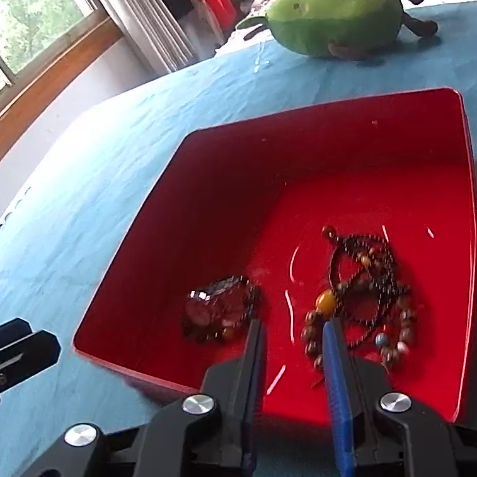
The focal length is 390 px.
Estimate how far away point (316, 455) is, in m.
0.200
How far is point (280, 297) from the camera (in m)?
0.284
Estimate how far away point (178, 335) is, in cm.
29.7
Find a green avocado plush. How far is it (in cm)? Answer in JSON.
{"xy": [342, 13], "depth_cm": 42.5}
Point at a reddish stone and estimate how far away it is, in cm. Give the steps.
Pixel: (217, 316)
Endpoints: (221, 279), (222, 342)
Apparent size = sqrt((222 - 221)^2 + (342 - 279)^2) = 63 px
Actual size: about 4.9 cm
Depth = focal length * actual size / apparent size = 390 * 4.9 / 63 = 30.3 cm
